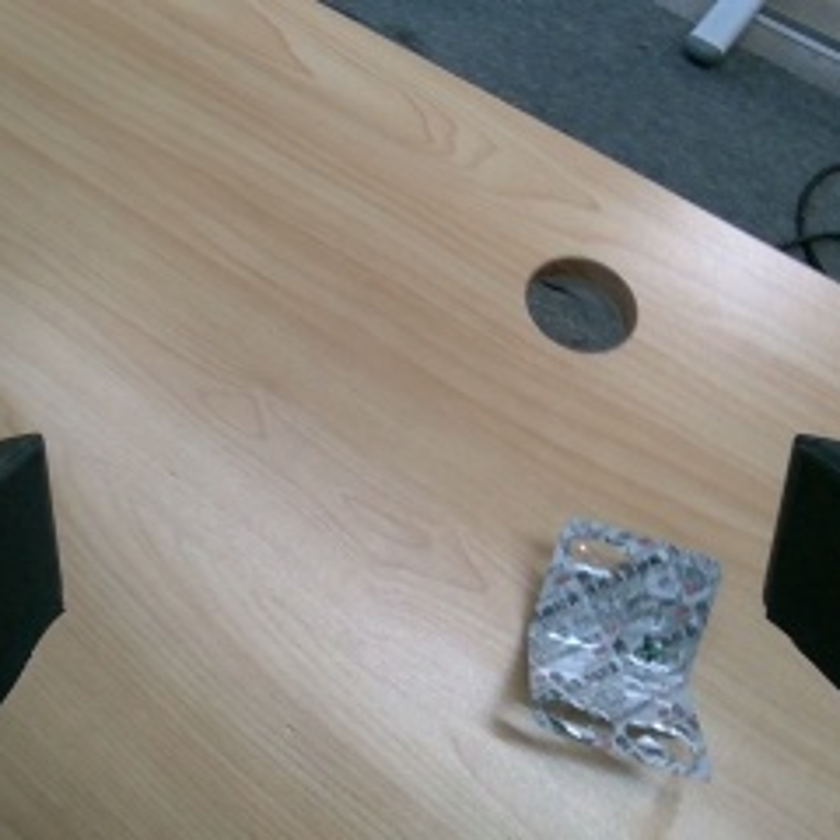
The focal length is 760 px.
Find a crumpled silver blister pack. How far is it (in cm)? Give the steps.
Pixel: (621, 642)
Edges: (602, 747), (668, 548)
Size in the image = √((668 - 602)² + (747 - 548)²) = 210 px
True size ≈ 7.0 cm
Distance from the camera = focal length · true size / size in the image = 760 · 7.0 / 210 = 25.3 cm
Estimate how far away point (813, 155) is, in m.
1.249
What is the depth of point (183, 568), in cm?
26.7
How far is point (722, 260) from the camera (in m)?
0.343
